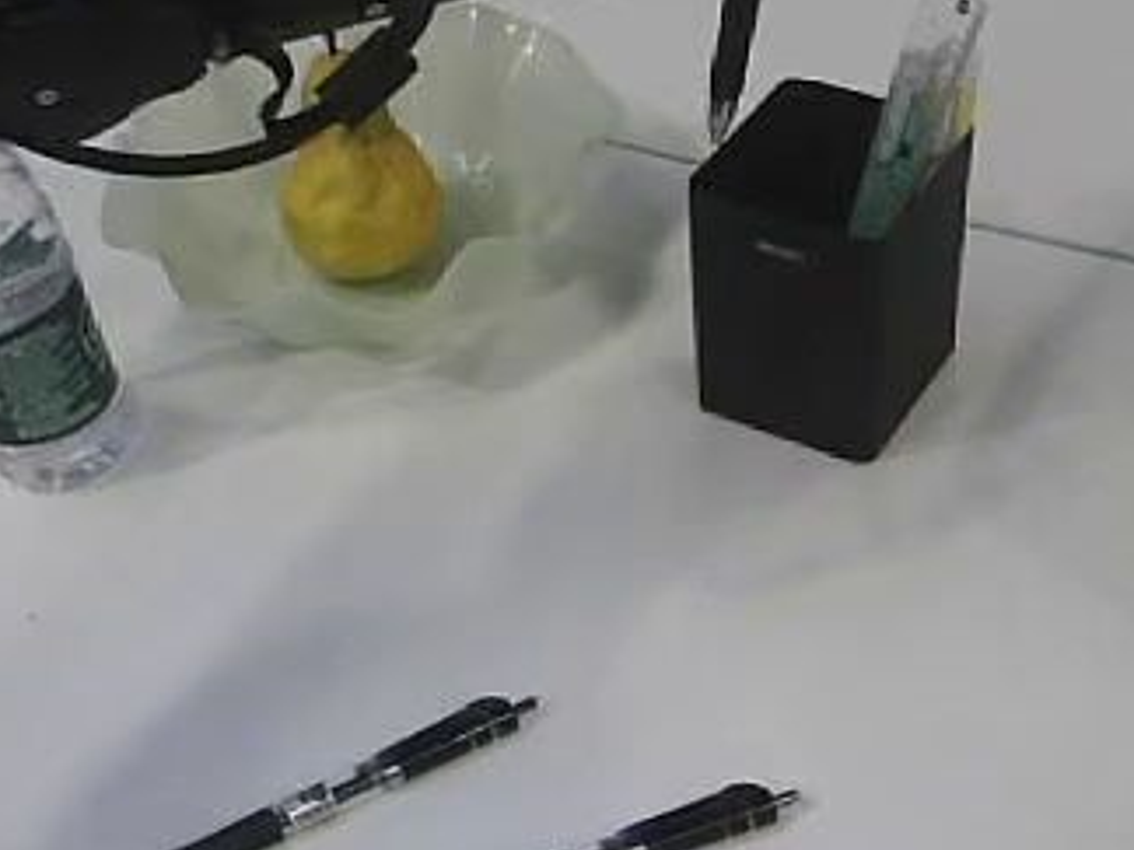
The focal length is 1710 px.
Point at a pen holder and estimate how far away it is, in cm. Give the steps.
Location: (820, 327)
Endpoints: (805, 441), (840, 90)
Apparent span = √((840 - 805)² + (441 - 90)²) = 353 px
True span ≈ 12.4 cm
Distance from the camera = focal length · true span / apparent span = 1710 · 12.4 / 353 = 60.1 cm
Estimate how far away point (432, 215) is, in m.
0.725
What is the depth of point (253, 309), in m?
0.706
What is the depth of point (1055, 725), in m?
0.544
